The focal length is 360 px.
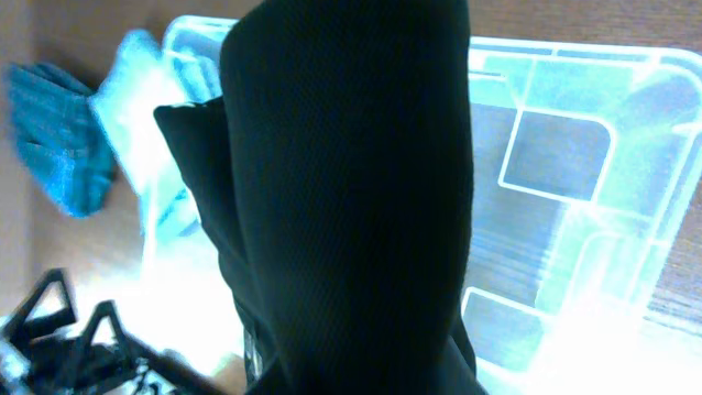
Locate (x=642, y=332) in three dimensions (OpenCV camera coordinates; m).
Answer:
(0.237, 0.110, 0.290)

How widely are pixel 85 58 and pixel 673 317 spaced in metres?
0.855

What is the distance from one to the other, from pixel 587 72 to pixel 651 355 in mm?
237

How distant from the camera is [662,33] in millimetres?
271

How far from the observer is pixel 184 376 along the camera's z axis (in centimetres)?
55.1

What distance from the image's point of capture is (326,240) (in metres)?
0.057

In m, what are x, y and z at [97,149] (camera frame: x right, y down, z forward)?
(-0.410, -0.078, 0.568)

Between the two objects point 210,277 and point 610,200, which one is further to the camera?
point 210,277

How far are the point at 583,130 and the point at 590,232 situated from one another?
0.283 feet

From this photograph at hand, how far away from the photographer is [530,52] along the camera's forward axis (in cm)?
31.0

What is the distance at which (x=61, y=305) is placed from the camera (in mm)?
399

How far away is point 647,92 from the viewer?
10.90 inches

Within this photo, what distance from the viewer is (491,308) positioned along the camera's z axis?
34.1 cm

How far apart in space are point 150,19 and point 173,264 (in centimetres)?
37.2

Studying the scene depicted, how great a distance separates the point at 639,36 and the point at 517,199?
15.4cm

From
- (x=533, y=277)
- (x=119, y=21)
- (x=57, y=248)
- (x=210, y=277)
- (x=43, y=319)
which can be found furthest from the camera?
(x=57, y=248)

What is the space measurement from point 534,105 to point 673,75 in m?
0.095

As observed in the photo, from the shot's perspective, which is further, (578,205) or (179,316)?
(179,316)

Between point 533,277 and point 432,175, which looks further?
point 533,277

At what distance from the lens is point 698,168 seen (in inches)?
10.52

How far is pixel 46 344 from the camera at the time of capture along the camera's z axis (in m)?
0.363

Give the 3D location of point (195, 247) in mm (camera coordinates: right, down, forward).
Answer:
(-225, 72, 513)

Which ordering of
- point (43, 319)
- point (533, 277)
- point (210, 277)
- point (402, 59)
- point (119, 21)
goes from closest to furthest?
point (402, 59)
point (533, 277)
point (43, 319)
point (210, 277)
point (119, 21)
